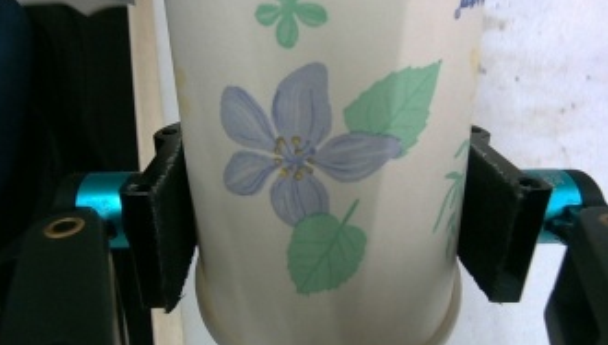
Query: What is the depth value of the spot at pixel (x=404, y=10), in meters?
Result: about 0.063 meters
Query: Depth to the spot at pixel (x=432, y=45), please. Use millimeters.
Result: about 67 millimeters
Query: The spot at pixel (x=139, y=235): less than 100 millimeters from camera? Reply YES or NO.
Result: YES
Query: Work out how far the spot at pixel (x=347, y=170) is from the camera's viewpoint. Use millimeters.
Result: about 71 millimeters
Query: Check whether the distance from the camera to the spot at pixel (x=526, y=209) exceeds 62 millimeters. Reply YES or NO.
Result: YES
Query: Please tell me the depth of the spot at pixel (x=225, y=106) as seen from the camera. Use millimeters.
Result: about 70 millimeters
